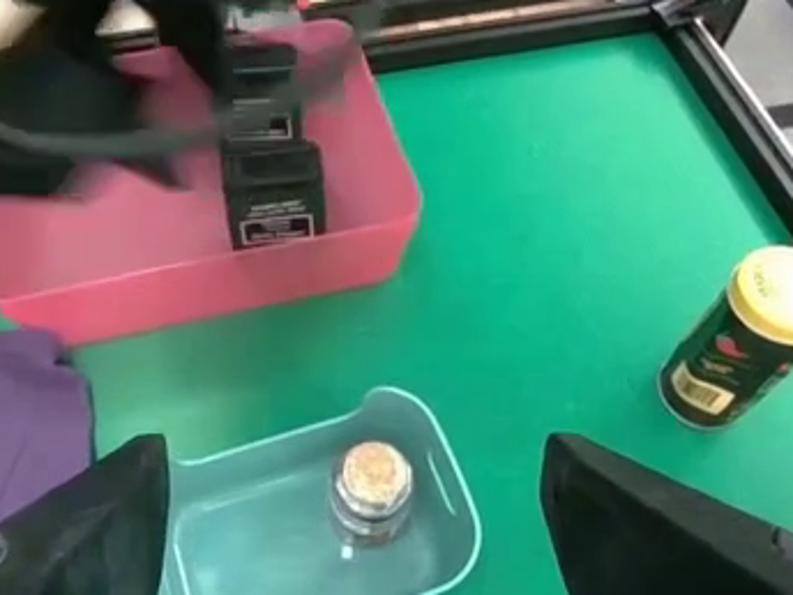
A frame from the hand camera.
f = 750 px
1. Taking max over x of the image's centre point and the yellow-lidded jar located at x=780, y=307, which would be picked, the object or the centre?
the object
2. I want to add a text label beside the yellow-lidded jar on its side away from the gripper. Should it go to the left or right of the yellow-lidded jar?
right
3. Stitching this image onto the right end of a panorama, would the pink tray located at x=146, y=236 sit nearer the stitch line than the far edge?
yes
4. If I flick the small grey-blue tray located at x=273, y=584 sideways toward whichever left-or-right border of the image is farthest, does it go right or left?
right
